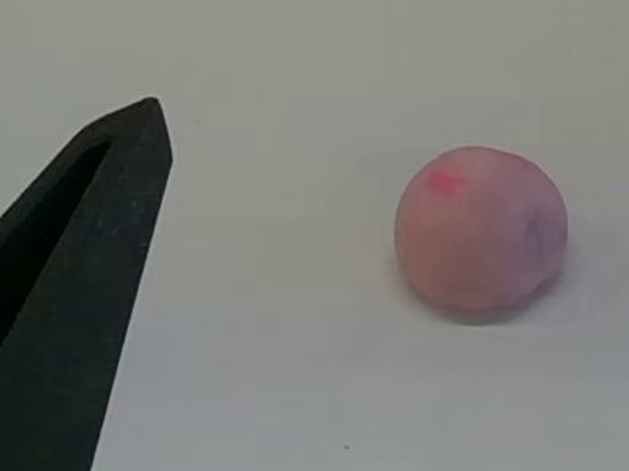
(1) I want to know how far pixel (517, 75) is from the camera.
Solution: Its depth is about 45.2 cm.
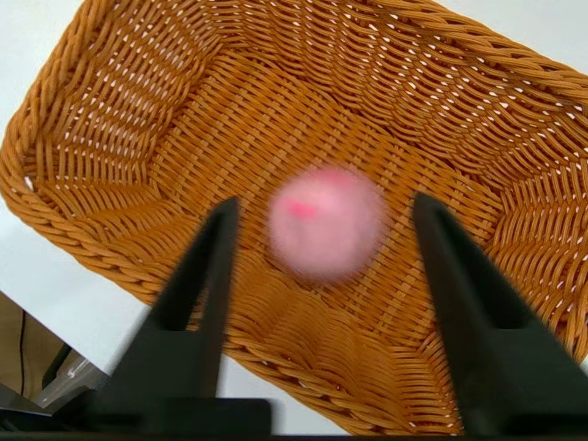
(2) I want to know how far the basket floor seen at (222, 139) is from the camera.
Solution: Its depth is about 27.5 cm.
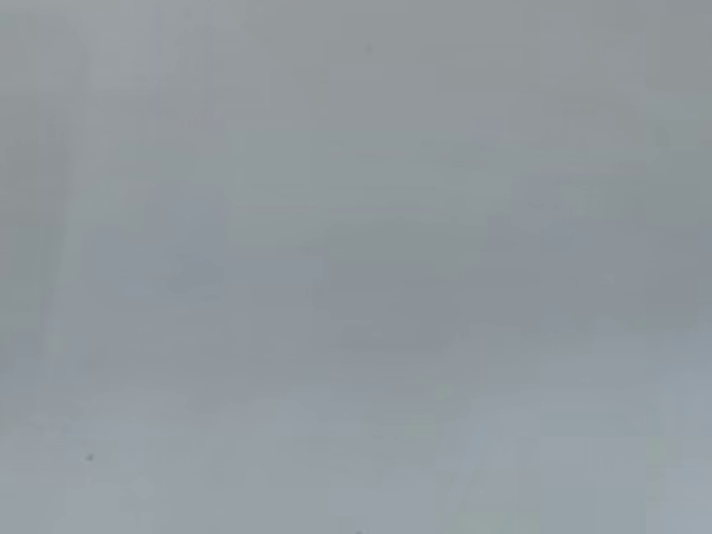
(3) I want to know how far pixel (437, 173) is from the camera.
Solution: Its depth is about 41.0 cm.
